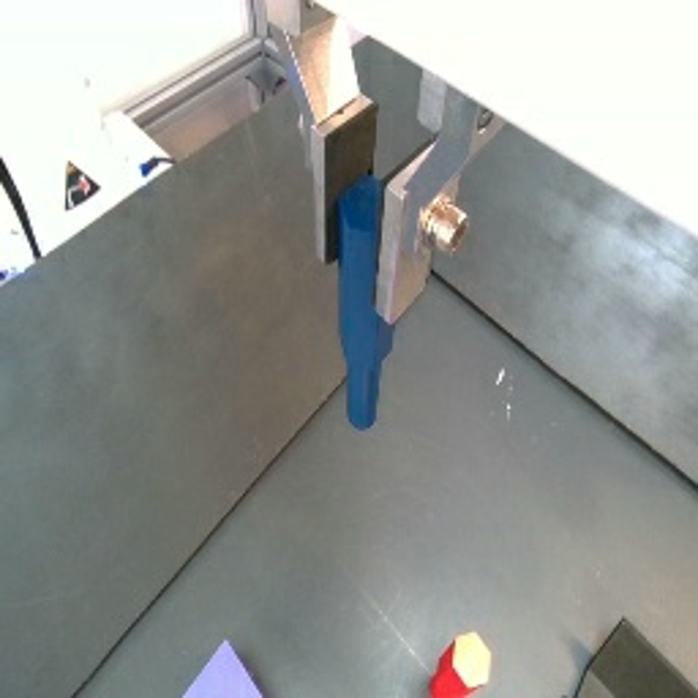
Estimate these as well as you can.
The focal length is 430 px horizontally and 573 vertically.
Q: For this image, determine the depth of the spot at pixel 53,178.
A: 388 mm
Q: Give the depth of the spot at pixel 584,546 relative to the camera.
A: 368 mm
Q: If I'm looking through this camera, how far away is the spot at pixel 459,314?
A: 488 mm
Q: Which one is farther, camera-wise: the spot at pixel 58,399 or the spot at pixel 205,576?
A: the spot at pixel 205,576
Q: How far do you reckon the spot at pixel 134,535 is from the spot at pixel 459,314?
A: 363 mm
